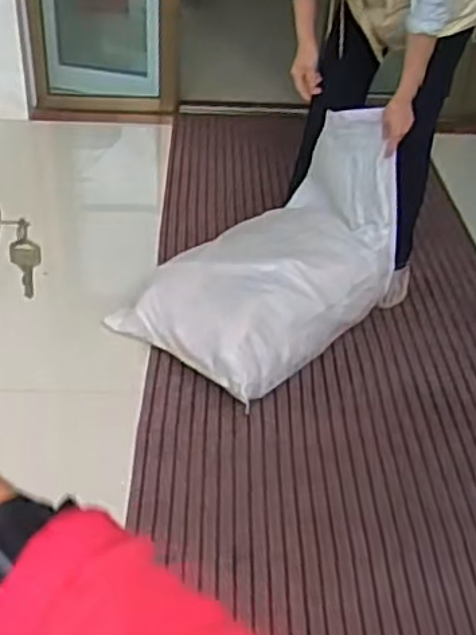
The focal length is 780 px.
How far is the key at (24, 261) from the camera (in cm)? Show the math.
Opposite edges: (24, 219), (24, 296)
True span ≈ 5.7 cm
Span in pixels = 296 − 219 = 77 px
Depth = focal length × true span ÷ span in pixels = 780 × 5.7 ÷ 77 = 57.7 cm
